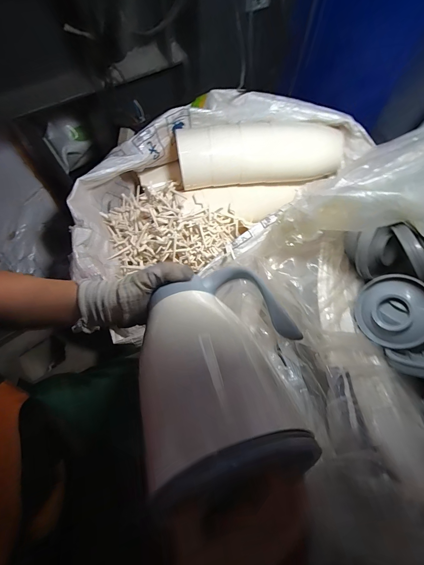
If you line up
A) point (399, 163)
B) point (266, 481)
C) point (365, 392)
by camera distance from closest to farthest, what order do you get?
point (266, 481), point (399, 163), point (365, 392)

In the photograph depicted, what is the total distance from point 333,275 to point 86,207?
0.589m

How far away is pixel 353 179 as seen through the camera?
50.8 cm

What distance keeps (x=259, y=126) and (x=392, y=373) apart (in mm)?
579

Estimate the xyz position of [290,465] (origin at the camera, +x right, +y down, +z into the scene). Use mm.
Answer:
(58, 135, 215)

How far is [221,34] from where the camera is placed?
0.607m

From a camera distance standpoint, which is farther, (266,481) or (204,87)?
(204,87)

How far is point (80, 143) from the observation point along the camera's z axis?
86.2 centimetres

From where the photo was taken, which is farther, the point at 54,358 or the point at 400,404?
the point at 54,358

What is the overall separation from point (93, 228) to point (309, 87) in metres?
0.661

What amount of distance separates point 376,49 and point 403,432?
2.700 feet

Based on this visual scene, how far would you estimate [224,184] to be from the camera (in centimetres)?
74.6

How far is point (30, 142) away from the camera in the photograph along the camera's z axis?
0.851 meters

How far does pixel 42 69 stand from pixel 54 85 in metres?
0.039

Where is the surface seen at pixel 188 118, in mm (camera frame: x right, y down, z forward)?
(-56, -387, 690)

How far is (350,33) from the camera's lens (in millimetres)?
679

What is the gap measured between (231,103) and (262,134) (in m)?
0.129

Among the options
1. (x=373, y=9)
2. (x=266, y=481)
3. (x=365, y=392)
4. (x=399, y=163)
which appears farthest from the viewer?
(x=373, y=9)

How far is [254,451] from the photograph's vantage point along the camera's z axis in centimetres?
19.2

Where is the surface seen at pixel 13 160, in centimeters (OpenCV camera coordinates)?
(-55.5, -34.2, 82.1)

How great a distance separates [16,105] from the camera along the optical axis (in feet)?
1.978

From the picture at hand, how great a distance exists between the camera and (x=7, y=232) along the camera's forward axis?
0.805m

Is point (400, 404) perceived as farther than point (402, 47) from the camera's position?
No
